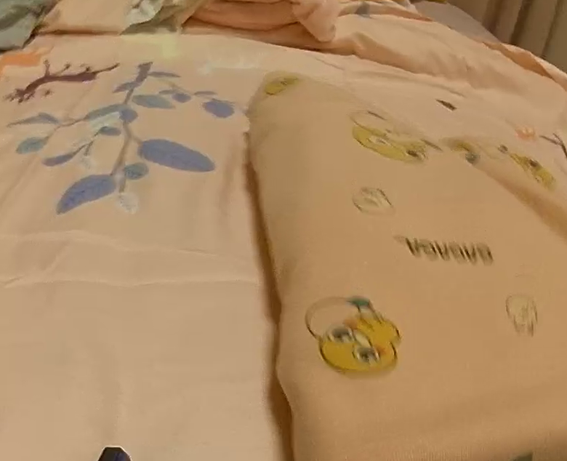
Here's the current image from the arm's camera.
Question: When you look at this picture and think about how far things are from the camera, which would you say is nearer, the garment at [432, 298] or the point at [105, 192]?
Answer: I'd say the garment at [432, 298].

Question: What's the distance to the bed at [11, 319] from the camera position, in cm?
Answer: Roughly 13.5 cm from the viewpoint.

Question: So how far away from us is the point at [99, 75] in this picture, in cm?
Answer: Roughly 39.1 cm from the viewpoint.

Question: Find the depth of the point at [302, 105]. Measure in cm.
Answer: Maybe 21.3 cm.

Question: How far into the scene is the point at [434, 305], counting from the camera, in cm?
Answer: Close to 12.8 cm.

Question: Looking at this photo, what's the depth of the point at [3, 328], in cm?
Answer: Approximately 13.1 cm.

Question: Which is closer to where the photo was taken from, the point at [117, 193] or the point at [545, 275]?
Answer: Pretty sure it's the point at [545, 275].

